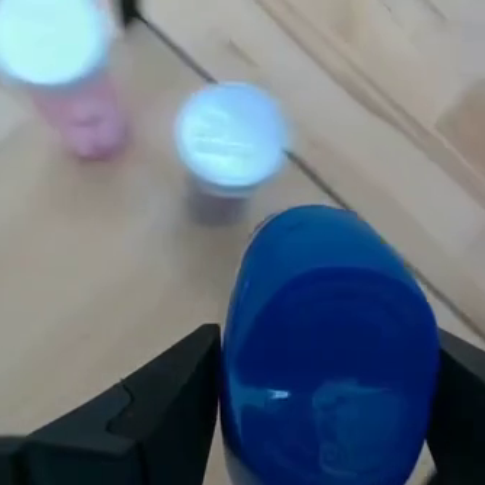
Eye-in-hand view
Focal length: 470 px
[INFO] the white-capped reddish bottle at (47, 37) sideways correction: 2.4 inches to the left.
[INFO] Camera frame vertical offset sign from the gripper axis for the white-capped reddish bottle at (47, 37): Up.
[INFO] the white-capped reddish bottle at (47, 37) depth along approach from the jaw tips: 0.9 inches.
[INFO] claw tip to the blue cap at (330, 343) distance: 1.3 inches.
